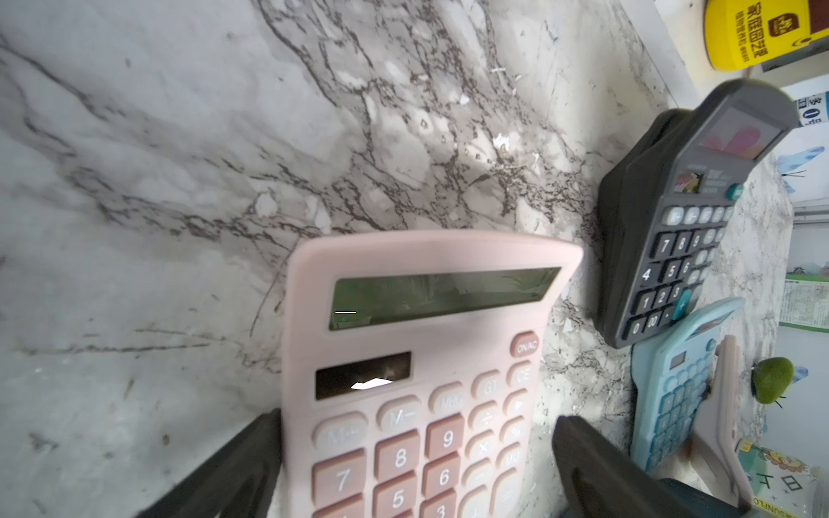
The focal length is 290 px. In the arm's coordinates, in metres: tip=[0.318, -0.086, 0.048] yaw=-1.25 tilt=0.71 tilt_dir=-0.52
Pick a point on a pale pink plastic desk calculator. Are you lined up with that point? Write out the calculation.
Pale pink plastic desk calculator: pixel (417, 350)
Where the gripper would land if lowered straight down: (408, 419)
Gap right in the picture ≈ 0.001 m
Gap up in the picture ≈ 0.024 m
Picture right, in the arm's axes = (cos(yaw), sin(yaw)) = (cos(-1.25), sin(-1.25)) = (0.315, -0.949)
Picture up, in the arm's axes = (-sin(yaw), cos(yaw)) = (0.949, 0.315)
Move = gap right × picture right + gap up × picture up = 0.001 × (0.315, -0.949) + 0.024 × (0.949, 0.315) = (0.023, 0.007) m
New position = tip + move = (0.318, -0.086) + (0.023, 0.007) = (0.341, -0.079) m
Length of the move = √(0.023² + 0.007²) = 0.024 m
Lined up (within 0.02 m)? 0.024 ≥ 0.02, so no
